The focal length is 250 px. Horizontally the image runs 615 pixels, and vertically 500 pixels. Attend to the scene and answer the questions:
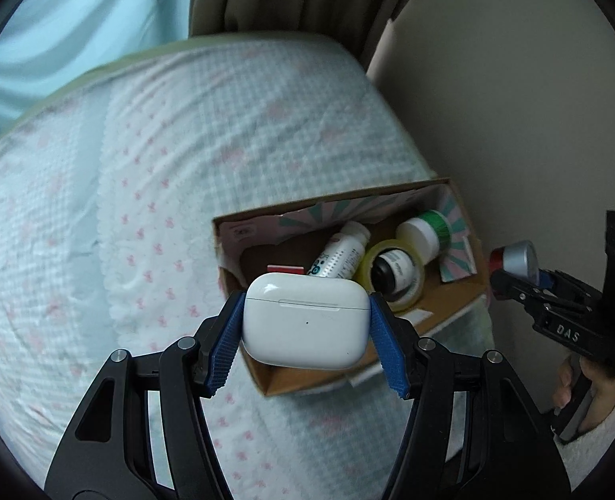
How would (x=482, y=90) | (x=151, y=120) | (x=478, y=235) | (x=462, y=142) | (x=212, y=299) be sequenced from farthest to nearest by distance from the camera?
(x=478, y=235), (x=462, y=142), (x=482, y=90), (x=151, y=120), (x=212, y=299)

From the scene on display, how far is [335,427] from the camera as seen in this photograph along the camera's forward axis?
0.27 meters

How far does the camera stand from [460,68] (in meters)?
0.38

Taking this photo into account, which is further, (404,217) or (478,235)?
(478,235)

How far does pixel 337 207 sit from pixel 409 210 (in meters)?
0.17

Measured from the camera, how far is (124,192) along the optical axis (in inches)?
11.19

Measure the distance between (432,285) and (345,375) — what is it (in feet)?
0.72

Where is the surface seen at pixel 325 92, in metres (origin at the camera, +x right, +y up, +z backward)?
(0.036, 0.308, -0.410)

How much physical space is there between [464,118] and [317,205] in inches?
19.48

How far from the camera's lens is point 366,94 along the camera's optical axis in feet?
1.43

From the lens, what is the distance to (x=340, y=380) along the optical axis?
210 mm

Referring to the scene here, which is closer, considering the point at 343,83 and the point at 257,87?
the point at 257,87

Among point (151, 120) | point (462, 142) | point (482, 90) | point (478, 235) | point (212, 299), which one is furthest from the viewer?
point (478, 235)

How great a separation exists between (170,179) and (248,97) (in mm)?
205

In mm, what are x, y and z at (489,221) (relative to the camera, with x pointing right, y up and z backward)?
(443, 63, -474)

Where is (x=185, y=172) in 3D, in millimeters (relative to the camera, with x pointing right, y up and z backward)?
(-179, 110, -313)

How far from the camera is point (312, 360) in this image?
9.5cm

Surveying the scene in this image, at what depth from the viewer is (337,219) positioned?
12.01 inches

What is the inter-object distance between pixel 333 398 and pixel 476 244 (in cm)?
28.3

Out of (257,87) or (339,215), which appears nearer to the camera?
(339,215)

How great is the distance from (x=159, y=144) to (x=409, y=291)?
17.01 inches

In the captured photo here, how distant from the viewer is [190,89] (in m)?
0.35

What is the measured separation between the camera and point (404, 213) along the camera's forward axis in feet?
1.20
